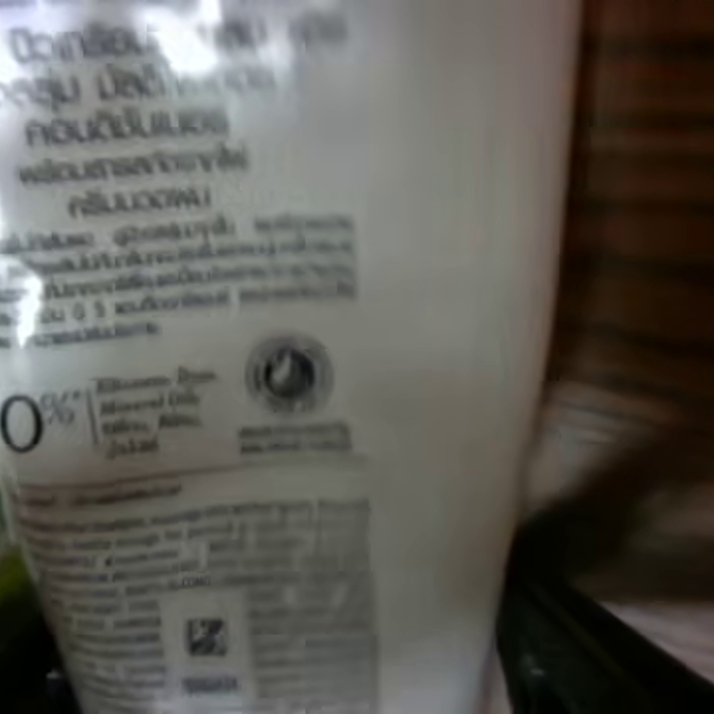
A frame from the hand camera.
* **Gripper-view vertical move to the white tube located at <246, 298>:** up
